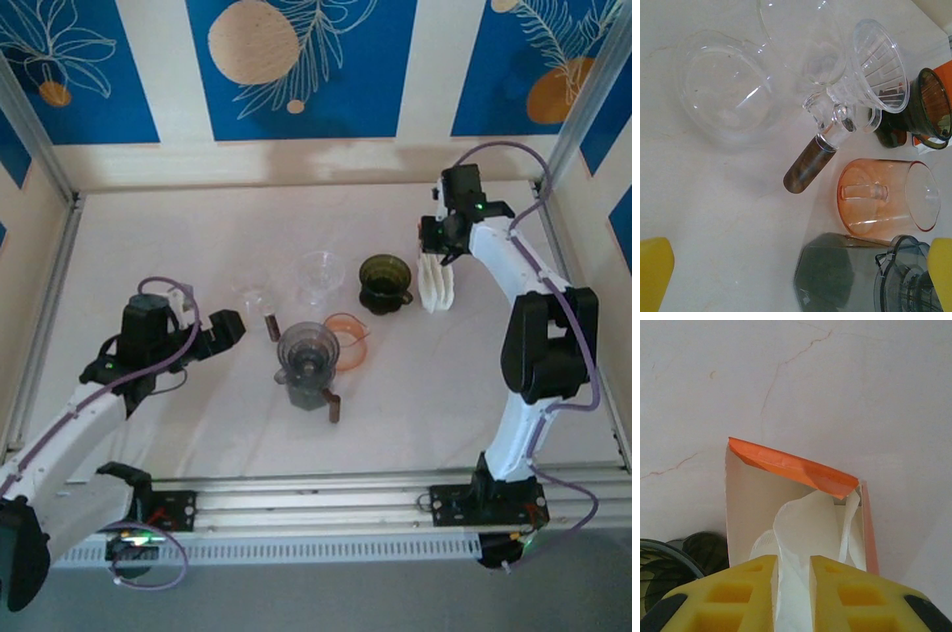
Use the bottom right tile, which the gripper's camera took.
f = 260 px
camera to the spot at pixel (806, 397) distance pls -> Approx. 226 mm
how much deeper in the frame is the spot at pixel (738, 362) than the spot at pixel (825, 476) -> Approx. 147 mm
I'd like to know the distance between the spot at pixel (825, 476) and the spot at pixel (838, 444). -> Approx. 137 mm
Distance of the spot at pixel (811, 447) from camera < 130 mm? (yes/no) -> No
From this vantage point, how far off is the spot at pixel (880, 330)? -> Approx. 225 mm
Estimate how far from the lens the spot at pixel (838, 444) is. -> Approx. 220 mm
Is the spot at pixel (863, 408) at less than 160 mm from the camera? (yes/no) -> No
